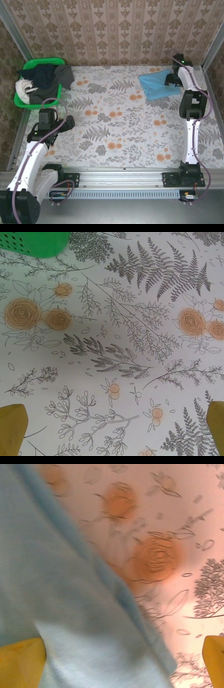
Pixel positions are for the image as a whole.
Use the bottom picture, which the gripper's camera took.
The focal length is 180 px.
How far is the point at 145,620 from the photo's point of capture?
0.369ft

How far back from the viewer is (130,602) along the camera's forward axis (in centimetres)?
10.8

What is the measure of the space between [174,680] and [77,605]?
0.085 m

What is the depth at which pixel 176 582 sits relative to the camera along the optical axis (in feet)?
0.362

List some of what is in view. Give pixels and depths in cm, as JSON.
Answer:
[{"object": "blue cloth", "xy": [41, 581], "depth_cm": 9.4}]

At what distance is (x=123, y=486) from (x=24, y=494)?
52 millimetres

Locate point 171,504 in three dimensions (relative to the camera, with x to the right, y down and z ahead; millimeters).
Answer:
(35, -42, 104)

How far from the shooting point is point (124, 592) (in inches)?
4.21

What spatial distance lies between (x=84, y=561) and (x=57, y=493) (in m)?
0.040

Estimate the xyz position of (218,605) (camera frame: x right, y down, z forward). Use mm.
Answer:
(69, 19, 114)

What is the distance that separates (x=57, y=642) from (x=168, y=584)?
7.1 cm

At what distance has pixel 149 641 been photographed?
11.3 centimetres

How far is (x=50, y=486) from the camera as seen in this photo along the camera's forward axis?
9.9 centimetres

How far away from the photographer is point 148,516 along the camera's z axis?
104 mm

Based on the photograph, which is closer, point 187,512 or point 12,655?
point 12,655

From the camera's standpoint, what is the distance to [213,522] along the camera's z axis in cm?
10.7

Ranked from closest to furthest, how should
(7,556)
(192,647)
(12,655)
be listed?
(12,655) → (7,556) → (192,647)

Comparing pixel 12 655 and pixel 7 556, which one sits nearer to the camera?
pixel 12 655
